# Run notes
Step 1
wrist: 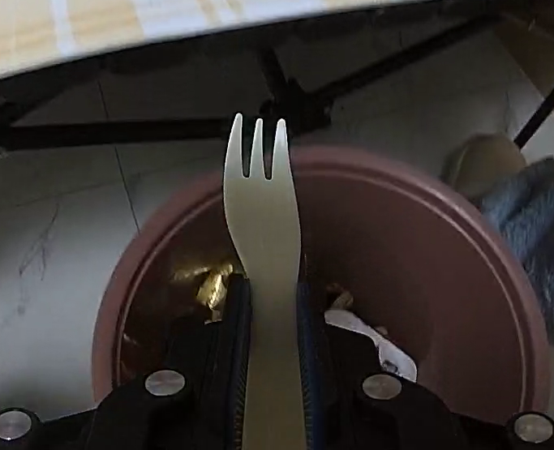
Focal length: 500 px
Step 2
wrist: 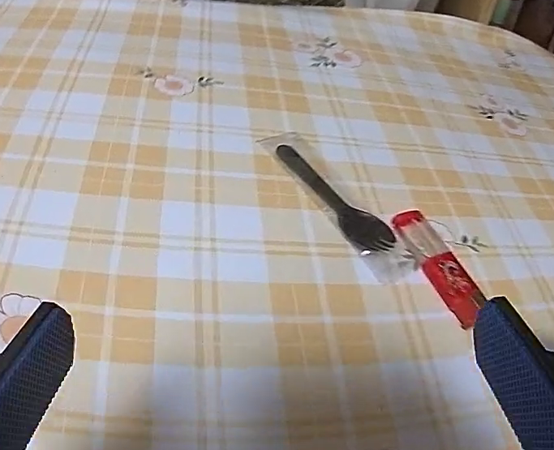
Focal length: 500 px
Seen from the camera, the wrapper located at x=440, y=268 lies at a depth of 10.7 in.
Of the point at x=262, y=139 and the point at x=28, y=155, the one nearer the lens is the point at x=28, y=155.
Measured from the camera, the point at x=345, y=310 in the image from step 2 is 9.9 in away.
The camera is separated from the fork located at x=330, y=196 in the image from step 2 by 12.1 in.
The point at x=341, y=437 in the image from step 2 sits 8.0 in from the camera.
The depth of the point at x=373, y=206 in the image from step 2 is 12.3 in.
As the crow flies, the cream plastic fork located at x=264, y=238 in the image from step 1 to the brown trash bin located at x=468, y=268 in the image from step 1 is 8.8 in.
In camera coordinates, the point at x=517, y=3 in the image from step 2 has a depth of 25.9 in.
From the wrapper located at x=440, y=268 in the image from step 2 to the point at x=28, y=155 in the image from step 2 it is 10.0 in.
